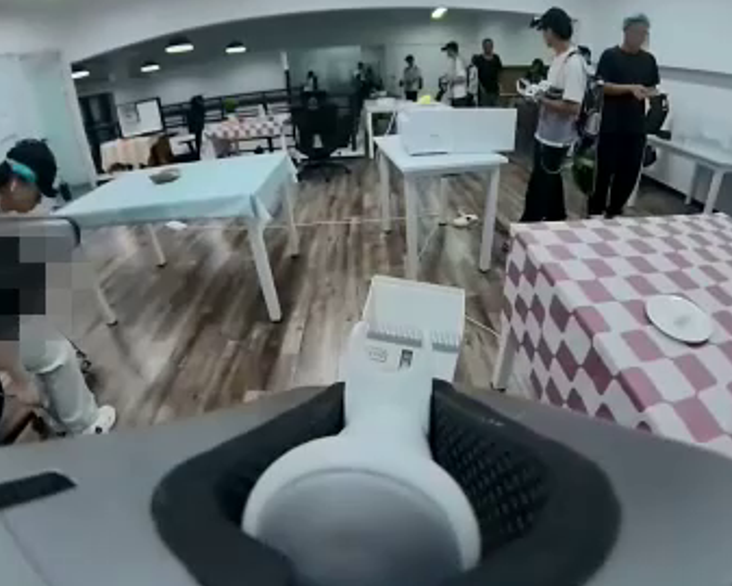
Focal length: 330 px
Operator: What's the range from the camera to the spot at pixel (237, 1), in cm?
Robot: Approximately 305.8 centimeters.
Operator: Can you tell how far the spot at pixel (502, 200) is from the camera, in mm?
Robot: Approximately 2907 millimeters.
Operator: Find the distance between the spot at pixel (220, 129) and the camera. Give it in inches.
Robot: Approximately 130.5 inches.
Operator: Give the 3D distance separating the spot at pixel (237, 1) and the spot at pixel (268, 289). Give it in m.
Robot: Approximately 4.072 meters.
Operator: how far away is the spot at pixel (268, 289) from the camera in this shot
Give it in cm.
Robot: Approximately 169.2 centimeters.
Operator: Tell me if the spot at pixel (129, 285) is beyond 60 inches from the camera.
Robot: Yes.
